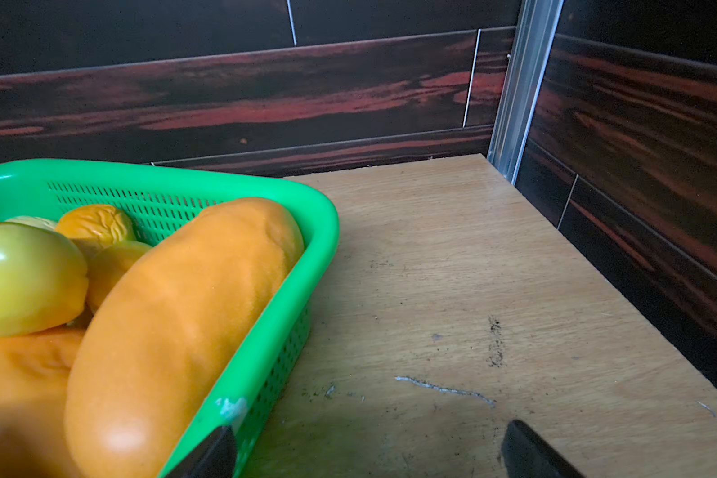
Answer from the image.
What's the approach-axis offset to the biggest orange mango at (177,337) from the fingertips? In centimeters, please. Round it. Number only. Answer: 4
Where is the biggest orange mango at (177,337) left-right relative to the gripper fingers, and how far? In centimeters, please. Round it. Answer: 8 to the left
